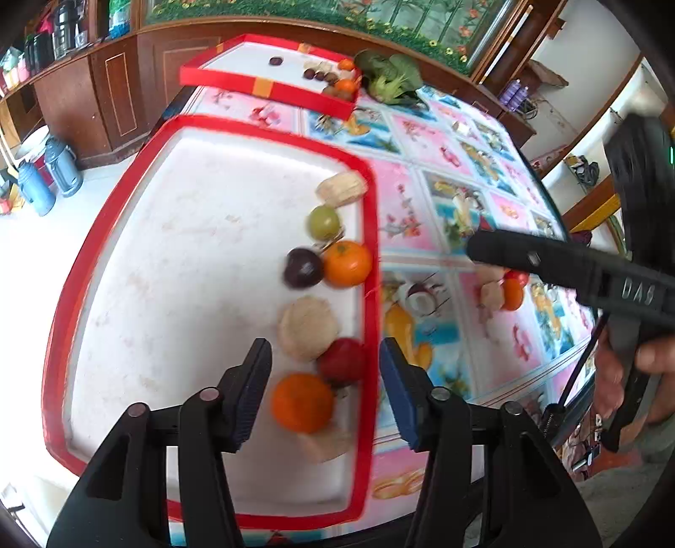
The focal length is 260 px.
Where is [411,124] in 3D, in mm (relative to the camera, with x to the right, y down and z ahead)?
(149, -260, 371)

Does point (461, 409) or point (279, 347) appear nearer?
point (461, 409)

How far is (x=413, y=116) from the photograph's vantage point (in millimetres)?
390

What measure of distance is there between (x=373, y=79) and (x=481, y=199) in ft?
0.909

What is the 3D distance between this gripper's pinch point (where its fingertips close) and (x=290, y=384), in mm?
31

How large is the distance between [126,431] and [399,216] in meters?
0.272

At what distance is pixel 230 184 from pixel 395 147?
23.2 centimetres

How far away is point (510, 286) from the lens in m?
0.225

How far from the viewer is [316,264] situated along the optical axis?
0.174 meters

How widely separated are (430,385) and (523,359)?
248mm

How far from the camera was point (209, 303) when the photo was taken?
0.160m

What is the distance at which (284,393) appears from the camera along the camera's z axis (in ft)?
0.428

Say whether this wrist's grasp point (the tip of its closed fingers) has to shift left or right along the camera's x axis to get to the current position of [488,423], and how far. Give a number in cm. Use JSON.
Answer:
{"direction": "right", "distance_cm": 5.3}

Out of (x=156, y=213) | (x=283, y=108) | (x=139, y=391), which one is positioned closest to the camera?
(x=139, y=391)

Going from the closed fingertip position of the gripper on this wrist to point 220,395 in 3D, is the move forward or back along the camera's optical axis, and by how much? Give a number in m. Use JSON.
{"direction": "back", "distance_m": 0.057}

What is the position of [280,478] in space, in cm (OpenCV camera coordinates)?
(-2.7, 12.6, 12.5)

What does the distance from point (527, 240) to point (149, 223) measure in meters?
0.246

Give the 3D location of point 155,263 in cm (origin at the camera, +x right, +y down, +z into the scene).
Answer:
(-12.0, -0.9, 15.6)

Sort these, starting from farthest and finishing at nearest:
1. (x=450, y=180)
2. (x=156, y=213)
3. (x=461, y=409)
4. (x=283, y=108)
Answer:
(x=450, y=180) → (x=283, y=108) → (x=156, y=213) → (x=461, y=409)

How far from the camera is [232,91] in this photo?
0.278m

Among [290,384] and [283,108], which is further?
[283,108]

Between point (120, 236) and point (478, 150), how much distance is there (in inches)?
23.25

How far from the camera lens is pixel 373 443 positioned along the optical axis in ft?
0.424

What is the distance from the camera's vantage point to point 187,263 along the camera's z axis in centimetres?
16.5

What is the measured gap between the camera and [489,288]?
0.226 metres

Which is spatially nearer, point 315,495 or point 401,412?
point 401,412

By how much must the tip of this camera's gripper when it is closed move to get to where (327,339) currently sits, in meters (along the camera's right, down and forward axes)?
(0.002, 0.002, 0.019)
